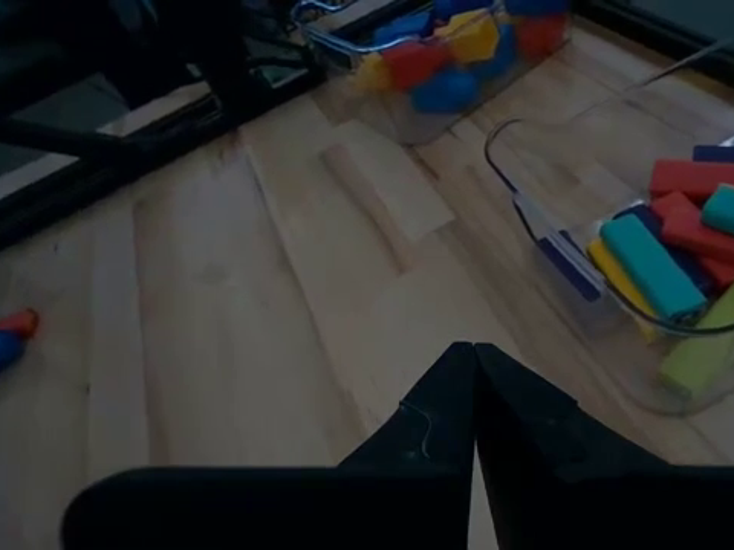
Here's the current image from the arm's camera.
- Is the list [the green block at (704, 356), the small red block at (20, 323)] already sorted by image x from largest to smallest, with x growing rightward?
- yes
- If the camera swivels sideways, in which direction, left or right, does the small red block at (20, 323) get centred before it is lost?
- left
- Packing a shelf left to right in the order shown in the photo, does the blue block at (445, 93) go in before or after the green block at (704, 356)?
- before
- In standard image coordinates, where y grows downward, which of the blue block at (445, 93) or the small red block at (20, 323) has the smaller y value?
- the blue block
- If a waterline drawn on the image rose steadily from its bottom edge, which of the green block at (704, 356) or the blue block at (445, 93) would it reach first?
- the green block
